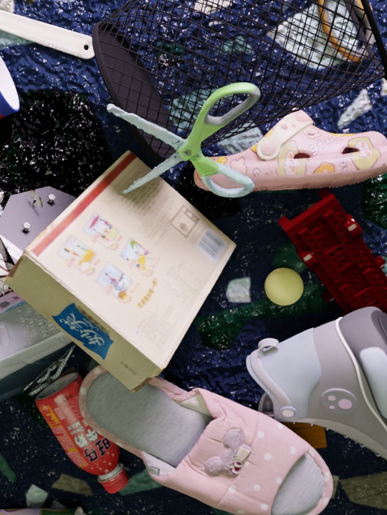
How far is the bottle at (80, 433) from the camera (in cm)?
74.0
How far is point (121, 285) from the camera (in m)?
0.60
